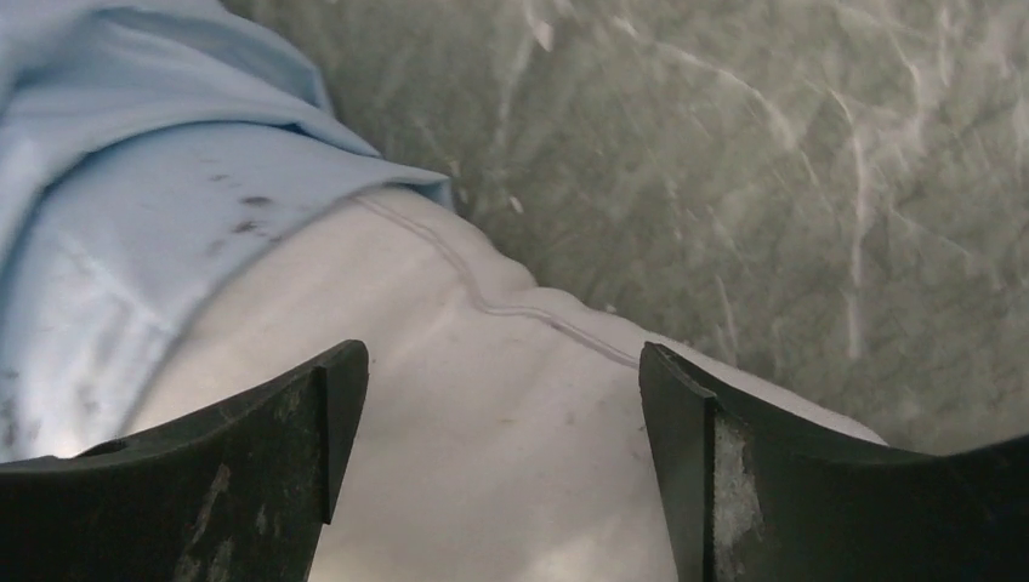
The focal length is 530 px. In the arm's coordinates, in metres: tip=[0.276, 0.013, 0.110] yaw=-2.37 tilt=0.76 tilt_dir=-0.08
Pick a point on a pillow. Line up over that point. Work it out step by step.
Pillow: at (485, 424)
Spot straight below the gripper: (550, 324)
Error right in the image ≈ -0.003 m
Error up in the image ≈ -0.022 m
Image right, in the arm's axes = (cos(yaw), sin(yaw)) = (cos(-2.37), sin(-2.37)) = (-0.717, -0.697)
Image up, in the arm's axes = (-sin(yaw), cos(yaw)) = (0.697, -0.717)
Move = error right × image right + error up × image up = -0.003 × (-0.717, -0.697) + (-0.022) × (0.697, -0.717) = (-0.013, 0.018) m
Goal = tip + move = (0.276, 0.013) + (-0.013, 0.018) = (0.263, 0.031) m
Distance to move = √((-0.013)² + 0.018²) = 0.022 m
Lined up before the move (within 0.02 m)? 0.022 ≥ 0.02, so no
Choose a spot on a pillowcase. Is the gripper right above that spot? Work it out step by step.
Pillowcase: at (134, 230)
Spot straight below the gripper: (550, 324)
Error right in the image ≈ -0.108 m
Error up in the image ≈ 0.031 m
Image right, in the arm's axes = (cos(yaw), sin(yaw)) = (cos(-2.37), sin(-2.37)) = (-0.717, -0.697)
Image up, in the arm's axes = (-sin(yaw), cos(yaw)) = (0.697, -0.717)
Move = error right × image right + error up × image up = -0.108 × (-0.717, -0.697) + 0.031 × (0.697, -0.717) = (0.099, 0.053) m
Goal = tip + move = (0.276, 0.013) + (0.099, 0.053) = (0.375, 0.066) m
Distance to move = √(0.099² + 0.053²) = 0.112 m
Lined up (within 0.02 m)? 0.112 ≥ 0.02, so no
